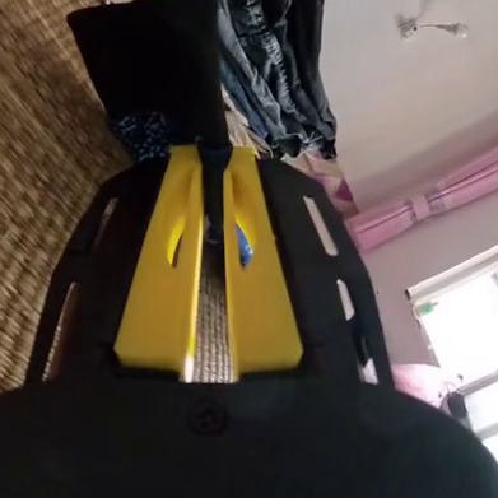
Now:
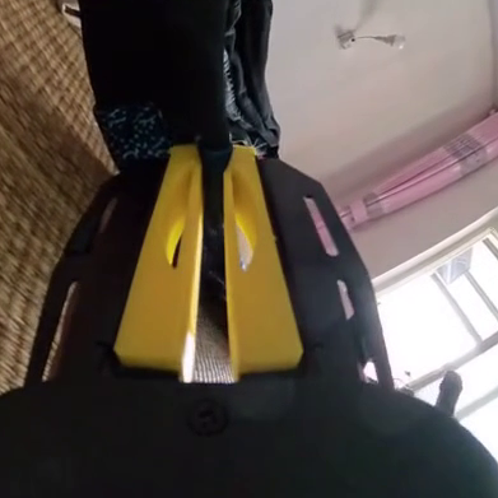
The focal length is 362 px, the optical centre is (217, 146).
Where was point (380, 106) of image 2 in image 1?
[443, 97]
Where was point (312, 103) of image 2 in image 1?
[374, 94]
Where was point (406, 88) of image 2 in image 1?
[470, 79]
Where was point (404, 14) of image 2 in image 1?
[466, 1]
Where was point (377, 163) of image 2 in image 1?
[440, 157]
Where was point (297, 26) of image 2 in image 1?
[356, 14]
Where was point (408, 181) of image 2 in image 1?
[471, 176]
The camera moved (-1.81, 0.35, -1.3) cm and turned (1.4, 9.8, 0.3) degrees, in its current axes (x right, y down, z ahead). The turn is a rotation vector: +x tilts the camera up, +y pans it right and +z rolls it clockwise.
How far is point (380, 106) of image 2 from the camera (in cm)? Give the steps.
Match in image 1: (443, 97)
Lens distortion: too large to triangulate
Estimated depth ~ 302.8 cm
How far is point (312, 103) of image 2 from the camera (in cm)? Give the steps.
Match in image 1: (374, 94)
Lens distortion: too large to triangulate
Estimated depth ~ 295.2 cm
